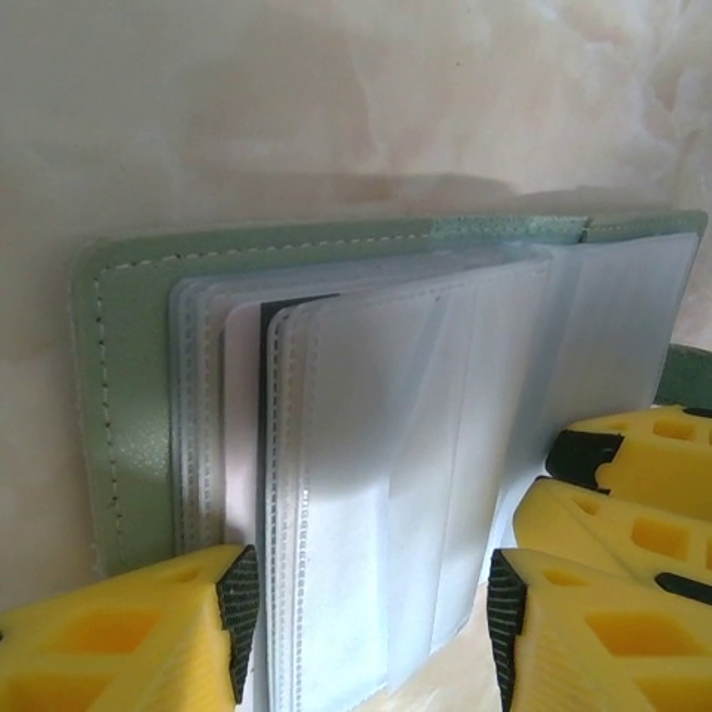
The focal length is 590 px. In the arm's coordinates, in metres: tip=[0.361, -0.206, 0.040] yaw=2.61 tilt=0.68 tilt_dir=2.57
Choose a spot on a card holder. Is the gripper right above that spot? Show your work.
Card holder: pixel (125, 416)
Where the gripper would land: (336, 539)
Offset right in the image ≈ -0.027 m
Offset up in the image ≈ 0.030 m
Image right, in the arm's axes = (cos(yaw), sin(yaw)) = (cos(2.61), sin(2.61)) = (-0.862, 0.507)
Image up, in the arm's axes = (-sin(yaw), cos(yaw)) = (-0.507, -0.862)
Move = offset right * image right + offset up * image up = -0.027 * (-0.862, 0.507) + 0.030 * (-0.507, -0.862) = (0.008, -0.040) m
New position = tip + move = (0.361, -0.206) + (0.008, -0.040) = (0.369, -0.246) m
Distance to move = sqrt(0.008^2 + (-0.040)^2) = 0.041 m
Lined up (within 0.02 m)? 0.041 >= 0.02, so no
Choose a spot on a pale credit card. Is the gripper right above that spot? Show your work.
Pale credit card: pixel (244, 445)
Where the gripper would land: (336, 539)
Offset right in the image ≈ -0.012 m
Offset up in the image ≈ 0.023 m
Image right, in the arm's axes = (cos(yaw), sin(yaw)) = (cos(2.61), sin(2.61)) = (-0.862, 0.507)
Image up, in the arm's axes = (-sin(yaw), cos(yaw)) = (-0.507, -0.862)
Move = offset right * image right + offset up * image up = -0.012 * (-0.862, 0.507) + 0.023 * (-0.507, -0.862) = (-0.001, -0.026) m
New position = tip + move = (0.361, -0.206) + (-0.001, -0.026) = (0.360, -0.232) m
Distance to move = sqrt((-0.001)^2 + (-0.026)^2) = 0.026 m
Lined up (within 0.02 m)? 0.026 >= 0.02, so no
